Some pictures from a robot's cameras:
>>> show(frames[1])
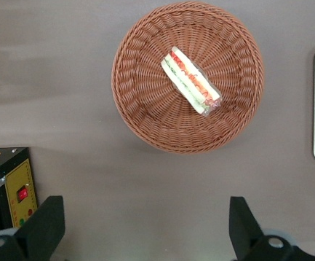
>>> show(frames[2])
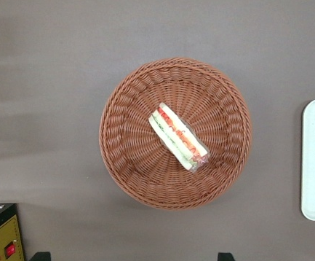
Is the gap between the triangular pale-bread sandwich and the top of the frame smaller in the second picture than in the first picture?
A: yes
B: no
B

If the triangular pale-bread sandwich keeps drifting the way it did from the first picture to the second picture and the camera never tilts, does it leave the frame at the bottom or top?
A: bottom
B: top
A

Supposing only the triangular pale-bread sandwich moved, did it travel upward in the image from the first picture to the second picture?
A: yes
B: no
B

